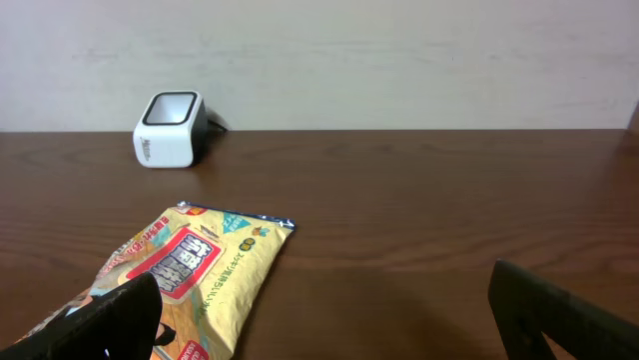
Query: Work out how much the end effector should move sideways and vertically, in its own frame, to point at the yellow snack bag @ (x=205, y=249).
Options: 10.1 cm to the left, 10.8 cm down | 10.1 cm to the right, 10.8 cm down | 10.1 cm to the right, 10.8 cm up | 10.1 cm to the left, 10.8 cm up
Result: 10.1 cm to the left, 10.8 cm down
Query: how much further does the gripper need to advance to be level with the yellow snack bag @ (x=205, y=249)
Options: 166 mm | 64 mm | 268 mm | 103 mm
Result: 166 mm
